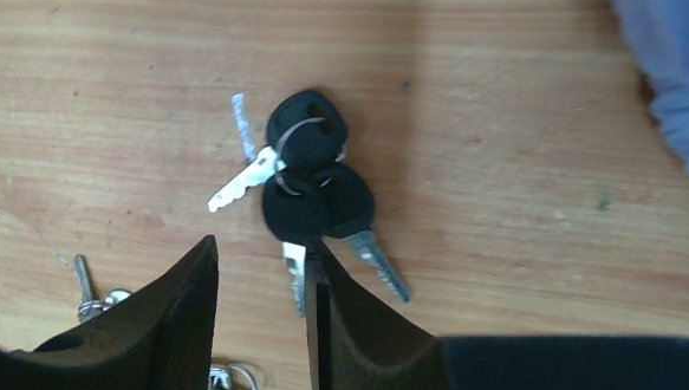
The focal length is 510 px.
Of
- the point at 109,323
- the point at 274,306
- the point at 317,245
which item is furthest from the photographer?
the point at 274,306

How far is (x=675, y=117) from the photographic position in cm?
13.6

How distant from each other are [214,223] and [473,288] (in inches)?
3.45

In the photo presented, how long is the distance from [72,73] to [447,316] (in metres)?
0.147

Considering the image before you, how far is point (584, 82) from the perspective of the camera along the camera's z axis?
5.71 inches

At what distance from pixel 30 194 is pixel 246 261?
84 mm

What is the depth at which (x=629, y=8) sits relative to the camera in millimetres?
114

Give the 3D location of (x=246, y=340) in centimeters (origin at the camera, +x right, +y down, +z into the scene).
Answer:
(-3.7, 5.4, 18.6)

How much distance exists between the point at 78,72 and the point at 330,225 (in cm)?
9.6

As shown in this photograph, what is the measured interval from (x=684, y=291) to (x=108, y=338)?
6.43 inches

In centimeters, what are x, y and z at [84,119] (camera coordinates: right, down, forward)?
(-8.8, -2.5, 16.1)

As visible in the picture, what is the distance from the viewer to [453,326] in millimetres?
175

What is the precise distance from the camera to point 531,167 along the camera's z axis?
15.4 cm

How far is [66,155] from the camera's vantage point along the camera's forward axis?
0.546ft

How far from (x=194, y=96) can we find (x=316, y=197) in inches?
1.97

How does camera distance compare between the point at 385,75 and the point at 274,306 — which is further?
the point at 274,306

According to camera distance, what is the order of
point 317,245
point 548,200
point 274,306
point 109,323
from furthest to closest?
point 274,306 → point 548,200 → point 317,245 → point 109,323

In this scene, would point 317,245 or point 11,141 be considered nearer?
point 317,245

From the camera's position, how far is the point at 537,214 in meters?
0.159

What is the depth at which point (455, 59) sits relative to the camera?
14.6 centimetres

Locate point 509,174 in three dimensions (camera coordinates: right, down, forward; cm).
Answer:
(4.8, -0.6, 15.6)

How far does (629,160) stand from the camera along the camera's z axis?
0.497ft

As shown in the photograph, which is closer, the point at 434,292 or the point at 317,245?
the point at 317,245
